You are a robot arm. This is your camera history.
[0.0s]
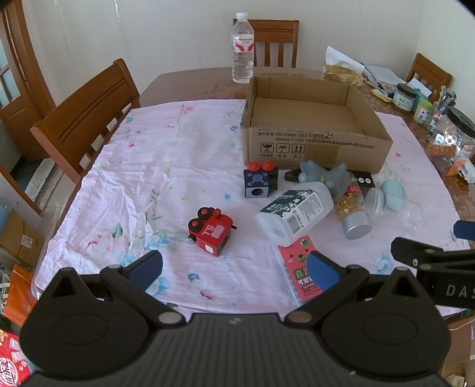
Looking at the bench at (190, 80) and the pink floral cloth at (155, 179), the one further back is the bench.
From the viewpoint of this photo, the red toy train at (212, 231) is 258 mm away.
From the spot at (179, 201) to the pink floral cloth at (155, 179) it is 69 mm.
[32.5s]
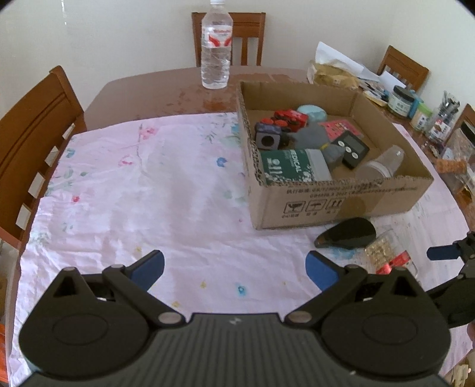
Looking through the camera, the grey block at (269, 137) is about 277 mm away.
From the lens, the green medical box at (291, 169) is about 223 mm away.
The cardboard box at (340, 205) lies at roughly 216 mm from the camera.
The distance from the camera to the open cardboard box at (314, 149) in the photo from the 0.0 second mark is 314 mm.
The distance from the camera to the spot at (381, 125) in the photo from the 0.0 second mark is 307 mm.
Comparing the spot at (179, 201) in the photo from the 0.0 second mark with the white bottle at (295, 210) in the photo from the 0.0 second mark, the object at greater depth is the spot at (179, 201) in the photo from the 0.0 second mark.
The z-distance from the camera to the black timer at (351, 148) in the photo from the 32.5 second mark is 295 mm.
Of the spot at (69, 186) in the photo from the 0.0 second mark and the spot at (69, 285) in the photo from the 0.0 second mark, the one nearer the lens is the spot at (69, 285) in the photo from the 0.0 second mark.
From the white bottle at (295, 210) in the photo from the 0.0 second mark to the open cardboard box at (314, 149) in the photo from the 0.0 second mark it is 133 mm.
